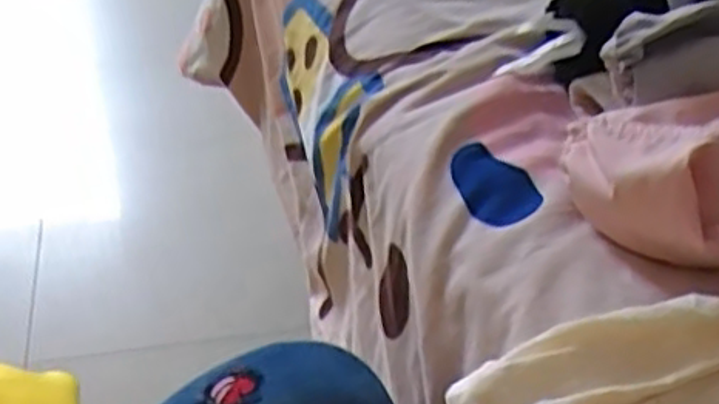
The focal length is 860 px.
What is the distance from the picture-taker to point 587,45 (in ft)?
1.61

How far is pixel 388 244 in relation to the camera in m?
0.48

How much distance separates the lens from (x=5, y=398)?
0.30 meters

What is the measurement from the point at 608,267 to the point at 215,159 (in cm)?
107.9

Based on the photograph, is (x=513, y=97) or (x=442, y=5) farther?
(x=442, y=5)

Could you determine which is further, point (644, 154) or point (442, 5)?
point (442, 5)

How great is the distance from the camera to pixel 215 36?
0.88 metres

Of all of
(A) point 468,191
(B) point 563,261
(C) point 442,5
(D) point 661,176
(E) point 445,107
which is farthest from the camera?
(C) point 442,5

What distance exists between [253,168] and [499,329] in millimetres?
996

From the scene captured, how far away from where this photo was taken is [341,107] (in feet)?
1.87

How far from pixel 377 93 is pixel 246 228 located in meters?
1.00

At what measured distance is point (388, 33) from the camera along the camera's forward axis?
0.57 metres

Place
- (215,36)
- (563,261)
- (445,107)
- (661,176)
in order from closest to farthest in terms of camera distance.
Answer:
1. (661,176)
2. (563,261)
3. (445,107)
4. (215,36)

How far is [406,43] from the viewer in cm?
56.3

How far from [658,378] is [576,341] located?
0.04 metres

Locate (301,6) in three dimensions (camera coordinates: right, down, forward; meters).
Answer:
(-0.043, -0.147, 0.667)

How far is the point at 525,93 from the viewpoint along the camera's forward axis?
0.50 m

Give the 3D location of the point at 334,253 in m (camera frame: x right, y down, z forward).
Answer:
(-0.017, 0.036, 0.607)

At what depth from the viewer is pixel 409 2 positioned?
591 millimetres

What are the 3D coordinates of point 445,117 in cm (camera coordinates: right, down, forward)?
(4.9, -4.8, 49.0)

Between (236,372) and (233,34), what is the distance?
0.55m

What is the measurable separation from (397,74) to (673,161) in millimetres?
218

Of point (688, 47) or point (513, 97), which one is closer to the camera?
point (688, 47)
